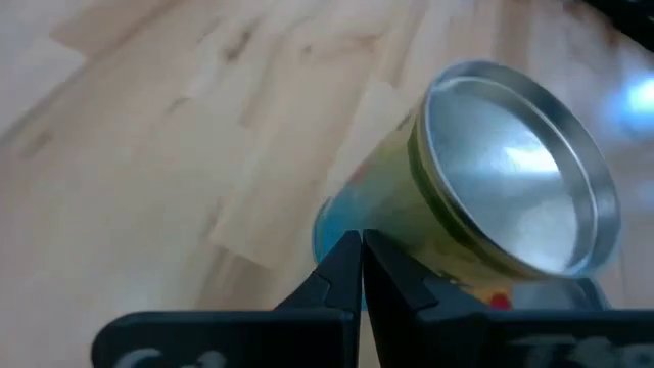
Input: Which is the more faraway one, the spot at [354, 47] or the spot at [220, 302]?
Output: The spot at [354, 47].
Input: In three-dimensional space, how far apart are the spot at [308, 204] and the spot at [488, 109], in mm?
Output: 97 millimetres.
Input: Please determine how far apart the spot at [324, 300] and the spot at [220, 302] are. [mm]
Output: 93 millimetres.
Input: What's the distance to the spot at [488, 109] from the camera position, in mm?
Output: 107 millimetres.
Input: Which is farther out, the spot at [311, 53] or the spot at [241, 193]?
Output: The spot at [311, 53].
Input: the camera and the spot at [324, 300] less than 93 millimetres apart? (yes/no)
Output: Yes.
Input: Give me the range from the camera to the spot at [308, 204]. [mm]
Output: 172 millimetres.
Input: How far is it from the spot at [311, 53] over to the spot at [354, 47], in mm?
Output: 36 millimetres.
